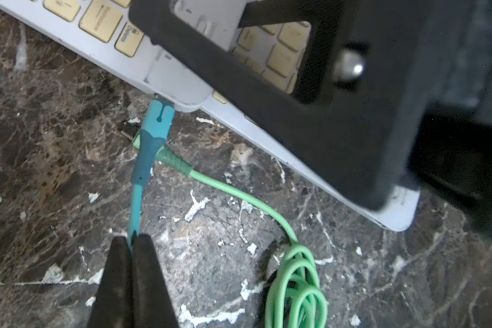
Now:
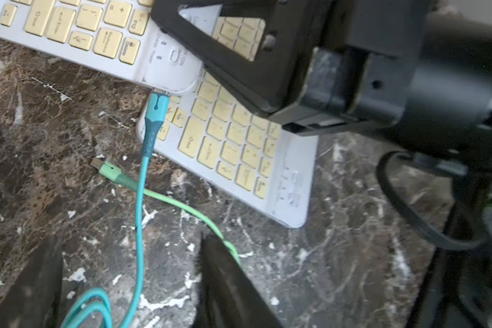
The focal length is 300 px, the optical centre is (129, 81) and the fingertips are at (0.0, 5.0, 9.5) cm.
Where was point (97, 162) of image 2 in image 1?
[130, 129]
